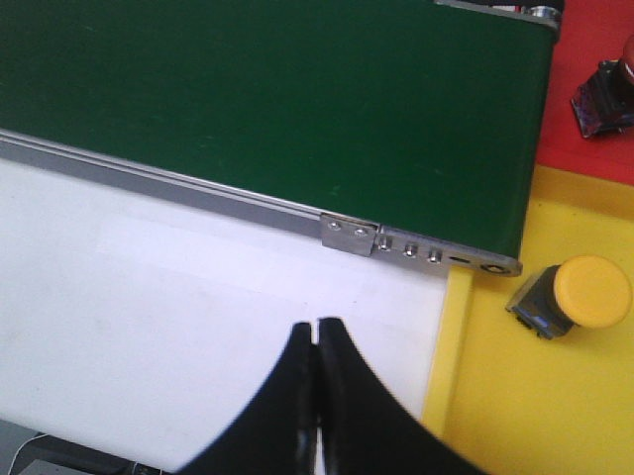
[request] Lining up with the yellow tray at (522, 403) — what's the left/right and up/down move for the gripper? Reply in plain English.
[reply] 4.9 inches to the right and 5.5 inches down in the gripper's own frame.
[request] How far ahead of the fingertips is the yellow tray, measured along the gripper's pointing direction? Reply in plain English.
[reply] 5.9 inches.
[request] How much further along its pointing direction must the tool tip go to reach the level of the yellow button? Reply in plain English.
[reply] About 5.0 inches along the axis.
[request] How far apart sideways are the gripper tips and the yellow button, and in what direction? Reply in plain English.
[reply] About 5.5 inches to the right, I think.
